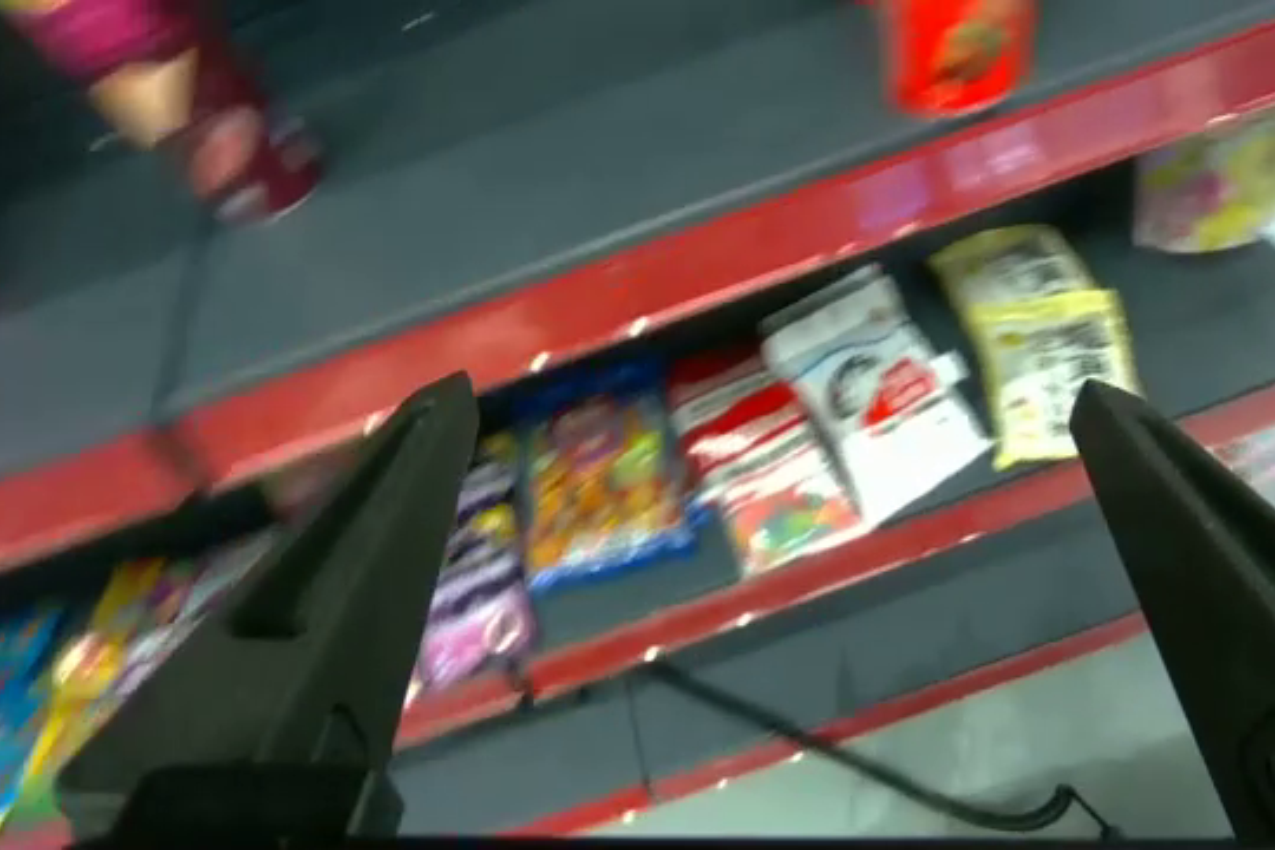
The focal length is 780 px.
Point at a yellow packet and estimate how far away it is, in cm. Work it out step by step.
Location: (1049, 341)
Endpoints: (989, 388), (1132, 359)
Size in pixels = sqrt((1132 - 989)^2 + (388 - 359)^2) = 146 px
Physical size: about 13.6 cm
Distance from the camera = focal length * physical size / size in pixels = 780 * 13.6 / 146 = 72.7 cm
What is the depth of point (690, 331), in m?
0.869
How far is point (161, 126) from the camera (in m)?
0.424
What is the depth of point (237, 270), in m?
0.463
